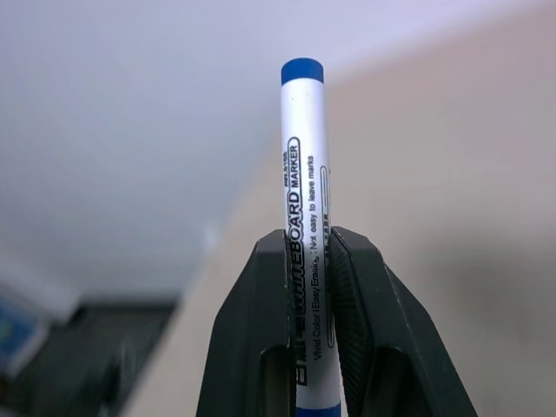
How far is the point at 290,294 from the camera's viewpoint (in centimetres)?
7.0

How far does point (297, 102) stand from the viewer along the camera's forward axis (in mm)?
94

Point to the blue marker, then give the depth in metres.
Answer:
(306, 199), 0.091 metres

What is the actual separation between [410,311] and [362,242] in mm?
21

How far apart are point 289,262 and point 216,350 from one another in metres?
0.028

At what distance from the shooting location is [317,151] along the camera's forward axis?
93 millimetres

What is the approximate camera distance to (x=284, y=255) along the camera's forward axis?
7.6cm

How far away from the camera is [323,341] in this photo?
0.088 meters

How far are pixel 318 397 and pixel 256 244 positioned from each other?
0.140 feet

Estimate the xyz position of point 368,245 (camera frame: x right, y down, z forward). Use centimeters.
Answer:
(2.1, 0.8, 8.0)

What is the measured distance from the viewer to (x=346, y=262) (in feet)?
0.245

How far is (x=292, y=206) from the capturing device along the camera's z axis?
3.63 inches

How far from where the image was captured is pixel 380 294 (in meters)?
0.066

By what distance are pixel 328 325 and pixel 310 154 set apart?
4.5 centimetres

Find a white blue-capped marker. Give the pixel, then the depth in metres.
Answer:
[306,175], 0.092 metres

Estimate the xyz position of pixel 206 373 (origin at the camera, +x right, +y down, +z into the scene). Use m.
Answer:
(-0.012, 0.027, 0.057)
